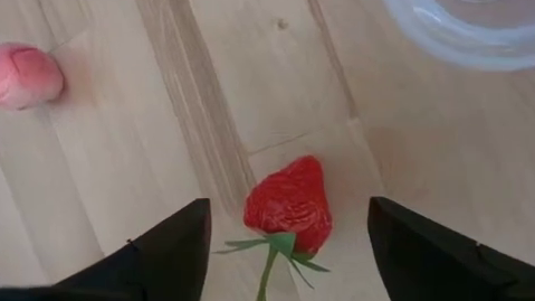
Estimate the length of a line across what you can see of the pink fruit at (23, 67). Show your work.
Physical span ~ 2.9 cm
Edge pixels: (18, 109), (27, 45)
Span in pixels = sqrt((27 - 18)**2 + (109 - 45)**2) = 65 px
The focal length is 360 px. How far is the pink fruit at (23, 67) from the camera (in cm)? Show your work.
Distance = focal length * physical span / span in pixels = 360 * 2.9 / 65 = 16.1 cm
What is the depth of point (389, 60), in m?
0.125
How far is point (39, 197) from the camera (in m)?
0.190
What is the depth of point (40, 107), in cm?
18.0
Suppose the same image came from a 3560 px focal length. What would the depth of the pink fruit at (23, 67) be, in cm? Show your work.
Distance = focal length * physical span / span in pixels = 3560 * 2.9 / 65 = 158.8 cm
